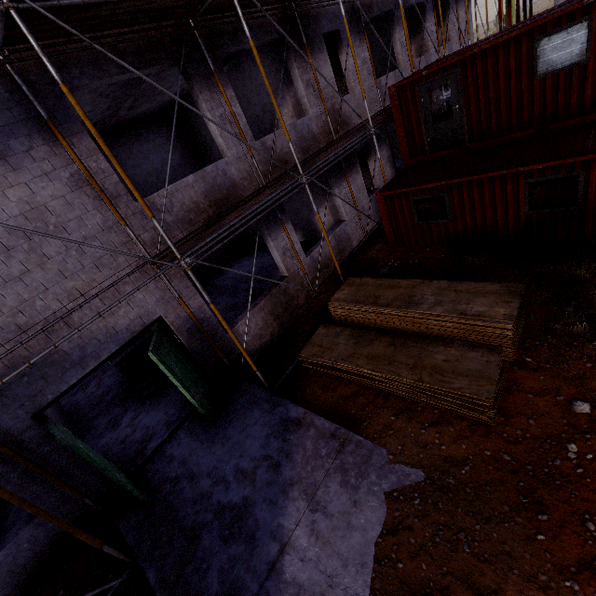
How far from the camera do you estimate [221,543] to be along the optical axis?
5.32 meters

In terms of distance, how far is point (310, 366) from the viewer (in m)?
7.74

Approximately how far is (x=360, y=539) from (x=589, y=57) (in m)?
11.6

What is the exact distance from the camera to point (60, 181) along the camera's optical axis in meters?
5.62

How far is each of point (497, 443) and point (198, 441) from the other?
627 cm

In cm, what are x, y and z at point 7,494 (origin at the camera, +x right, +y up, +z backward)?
(-402, -273, -412)

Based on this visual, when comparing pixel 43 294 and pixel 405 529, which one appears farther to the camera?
pixel 43 294

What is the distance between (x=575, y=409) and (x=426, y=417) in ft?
7.69

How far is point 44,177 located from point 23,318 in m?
2.59

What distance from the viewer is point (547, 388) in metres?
5.43

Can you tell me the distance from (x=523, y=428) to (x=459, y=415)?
972 mm

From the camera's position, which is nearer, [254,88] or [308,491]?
[308,491]

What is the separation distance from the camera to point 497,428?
524cm

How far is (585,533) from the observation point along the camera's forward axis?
3.90 metres

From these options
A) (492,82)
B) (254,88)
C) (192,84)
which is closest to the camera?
(192,84)

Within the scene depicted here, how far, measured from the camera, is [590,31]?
22.6 feet

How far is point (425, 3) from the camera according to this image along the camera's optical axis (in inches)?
614

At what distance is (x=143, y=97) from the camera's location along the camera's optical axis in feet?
34.2

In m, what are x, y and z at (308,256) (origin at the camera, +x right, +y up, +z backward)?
(0.39, 1.49, -10.72)

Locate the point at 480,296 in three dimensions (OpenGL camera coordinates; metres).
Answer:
(3.84, 0.03, -6.29)

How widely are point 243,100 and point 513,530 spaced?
14654mm

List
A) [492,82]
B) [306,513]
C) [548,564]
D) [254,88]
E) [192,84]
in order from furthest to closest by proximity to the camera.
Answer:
[254,88], [492,82], [192,84], [306,513], [548,564]

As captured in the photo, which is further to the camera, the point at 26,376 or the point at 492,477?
the point at 26,376
